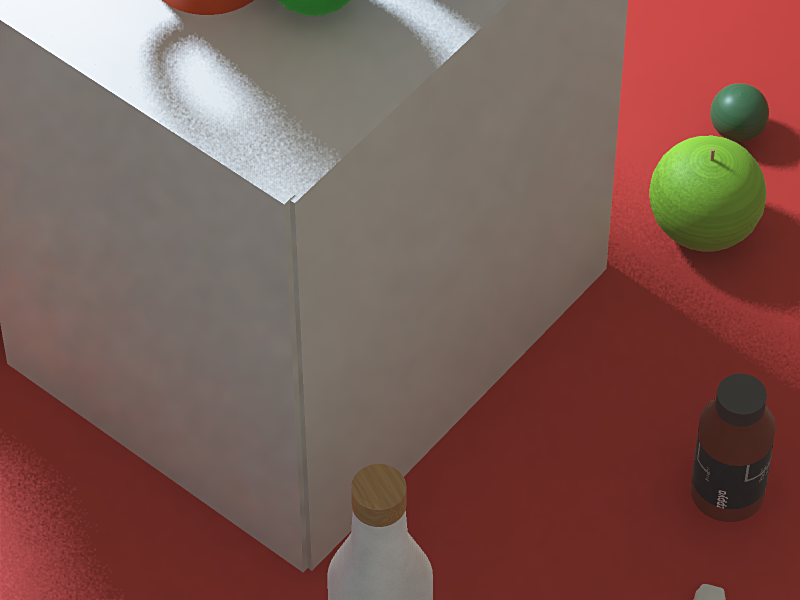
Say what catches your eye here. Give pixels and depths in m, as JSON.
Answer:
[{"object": "ball", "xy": [739, 112], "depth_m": 2.151}]

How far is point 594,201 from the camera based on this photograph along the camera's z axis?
203.4cm

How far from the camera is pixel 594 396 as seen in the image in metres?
2.055

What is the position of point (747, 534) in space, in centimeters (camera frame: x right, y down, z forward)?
(21.6, 14.6, 199.2)

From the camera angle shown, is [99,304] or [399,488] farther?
[99,304]

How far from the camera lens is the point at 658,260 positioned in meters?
2.121

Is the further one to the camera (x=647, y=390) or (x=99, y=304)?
(x=647, y=390)

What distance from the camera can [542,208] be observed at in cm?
196.9

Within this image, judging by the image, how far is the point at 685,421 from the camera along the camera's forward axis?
204.3 cm

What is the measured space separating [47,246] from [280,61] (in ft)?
0.803

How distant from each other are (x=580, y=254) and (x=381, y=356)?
226 millimetres

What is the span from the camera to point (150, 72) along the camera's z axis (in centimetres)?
173.8

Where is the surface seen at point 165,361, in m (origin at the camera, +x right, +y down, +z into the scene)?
(-0.140, 0.037, 1.908)

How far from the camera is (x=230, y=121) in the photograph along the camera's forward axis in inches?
67.60

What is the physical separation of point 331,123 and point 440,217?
0.503 feet

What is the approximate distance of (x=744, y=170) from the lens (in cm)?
208.2

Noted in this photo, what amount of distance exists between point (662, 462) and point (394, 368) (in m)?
0.212

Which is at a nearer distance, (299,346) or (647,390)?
(299,346)
